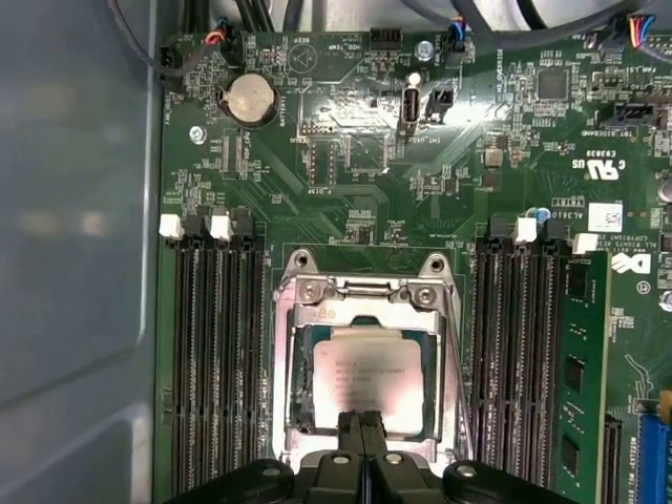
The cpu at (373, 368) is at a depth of 16.4 centimeters.
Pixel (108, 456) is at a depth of 15.6 centimeters.
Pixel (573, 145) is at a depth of 16.6 centimeters.
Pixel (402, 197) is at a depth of 17.1 centimeters.
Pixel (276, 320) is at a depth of 17.4 centimeters.
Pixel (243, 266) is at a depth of 17.4 centimeters.
